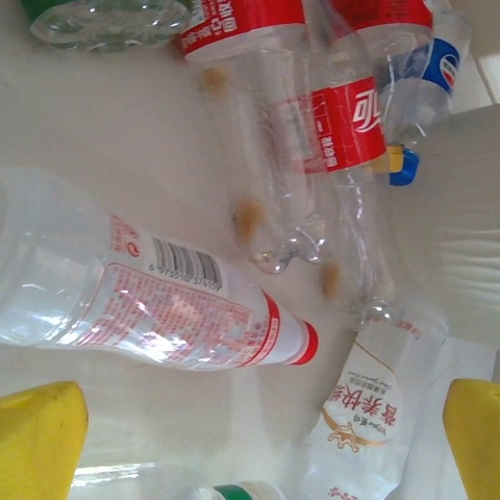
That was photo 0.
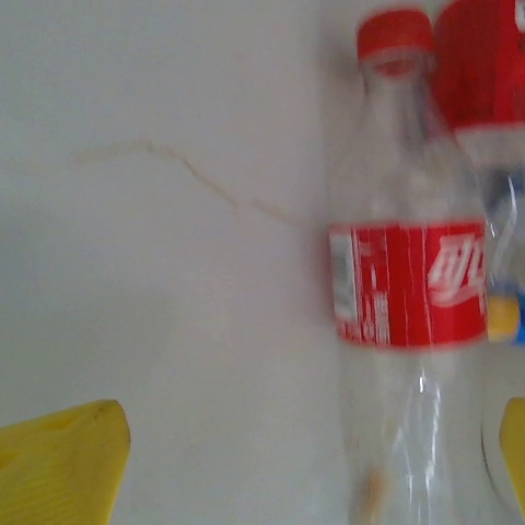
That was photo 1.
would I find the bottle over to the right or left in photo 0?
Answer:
Left.
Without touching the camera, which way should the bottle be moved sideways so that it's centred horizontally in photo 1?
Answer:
Left.
